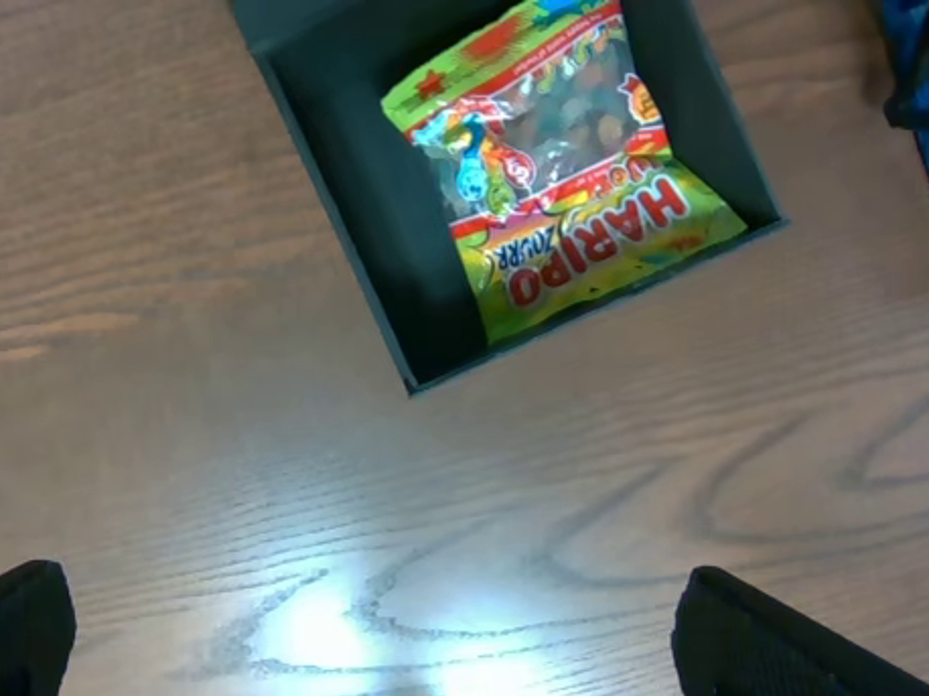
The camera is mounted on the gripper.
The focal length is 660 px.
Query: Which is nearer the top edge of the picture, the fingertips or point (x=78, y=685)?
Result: The fingertips are nearer the top of the picture than point (x=78, y=685).
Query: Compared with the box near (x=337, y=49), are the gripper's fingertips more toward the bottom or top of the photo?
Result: The gripper's fingertips are nearer the bottom of the photo than the box near (x=337, y=49).
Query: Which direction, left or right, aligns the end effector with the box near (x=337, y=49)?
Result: Pretty sure it's left.
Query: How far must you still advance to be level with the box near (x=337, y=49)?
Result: Around 303 millimeters to go.
